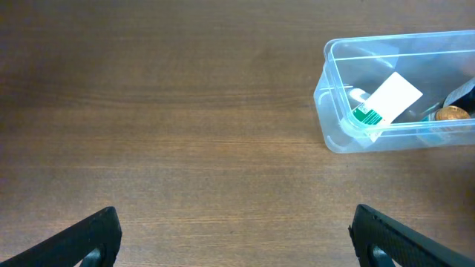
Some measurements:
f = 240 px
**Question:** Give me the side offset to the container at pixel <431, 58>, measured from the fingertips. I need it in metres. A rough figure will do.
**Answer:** 0.29 m to the right

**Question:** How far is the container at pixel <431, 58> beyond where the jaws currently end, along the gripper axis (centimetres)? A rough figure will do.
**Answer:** Around 30 cm

